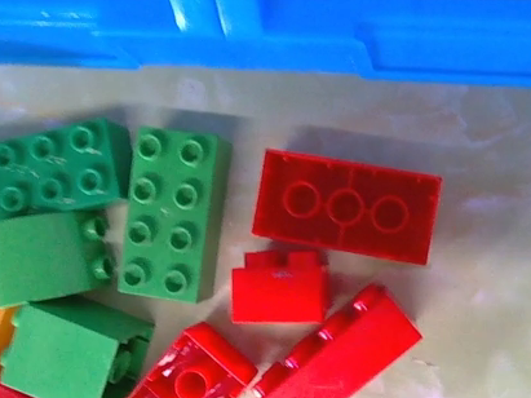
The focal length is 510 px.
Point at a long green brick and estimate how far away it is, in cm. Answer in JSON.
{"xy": [178, 168], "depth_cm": 18.7}
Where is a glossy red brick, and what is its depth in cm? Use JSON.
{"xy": [317, 200], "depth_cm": 18.1}
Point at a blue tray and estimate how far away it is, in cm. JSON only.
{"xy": [512, 10], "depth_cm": 14.0}
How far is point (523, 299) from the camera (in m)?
0.197
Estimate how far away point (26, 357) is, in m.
0.182
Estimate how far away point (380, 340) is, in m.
0.170
